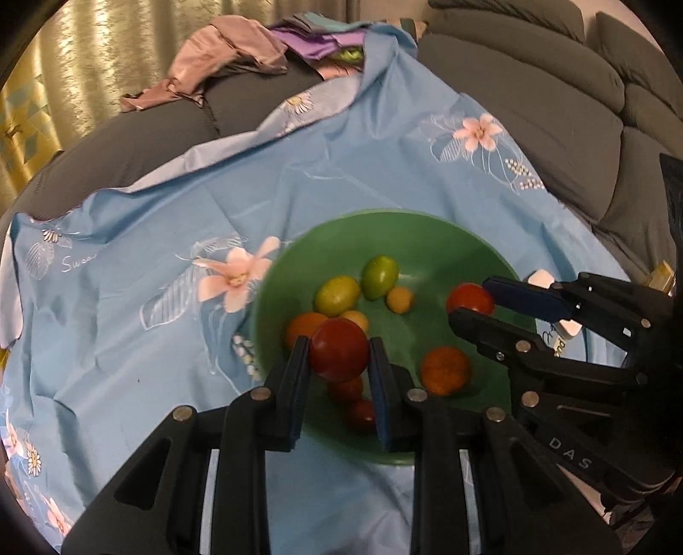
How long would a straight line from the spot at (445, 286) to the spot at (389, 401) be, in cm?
roughly 19.8 cm
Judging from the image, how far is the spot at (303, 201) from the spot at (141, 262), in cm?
roughly 26.0 cm
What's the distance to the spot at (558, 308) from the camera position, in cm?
roughly 10.5 cm
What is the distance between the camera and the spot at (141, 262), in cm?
roughly 29.8 cm
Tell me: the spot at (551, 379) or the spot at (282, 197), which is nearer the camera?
the spot at (551, 379)
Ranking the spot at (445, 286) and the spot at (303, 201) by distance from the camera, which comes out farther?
the spot at (303, 201)
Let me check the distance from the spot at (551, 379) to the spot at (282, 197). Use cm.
roughly 33.7 cm
